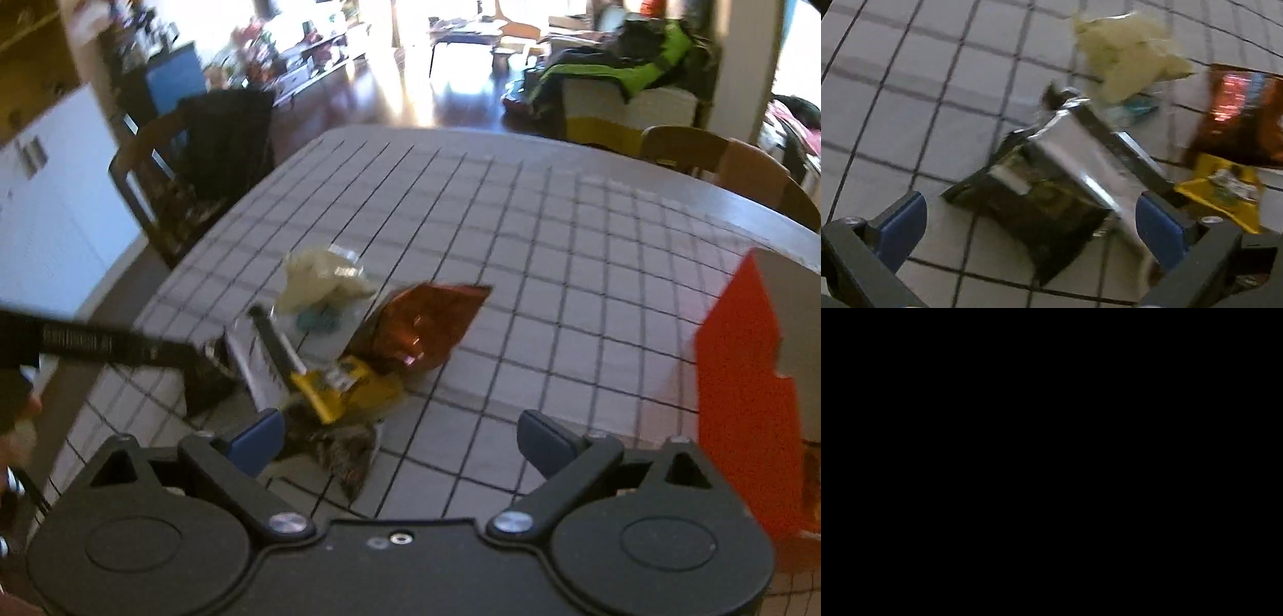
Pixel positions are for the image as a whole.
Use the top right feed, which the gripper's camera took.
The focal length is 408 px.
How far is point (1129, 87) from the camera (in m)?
0.247
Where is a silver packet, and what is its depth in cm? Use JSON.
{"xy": [1090, 157], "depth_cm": 22.7}
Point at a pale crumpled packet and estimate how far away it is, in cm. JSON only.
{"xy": [1123, 54], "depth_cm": 24.8}
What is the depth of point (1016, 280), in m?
0.205
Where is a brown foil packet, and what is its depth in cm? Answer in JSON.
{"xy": [1248, 119], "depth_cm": 23.5}
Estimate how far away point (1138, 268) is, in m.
0.220
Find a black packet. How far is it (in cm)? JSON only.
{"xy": [1031, 206], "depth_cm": 19.8}
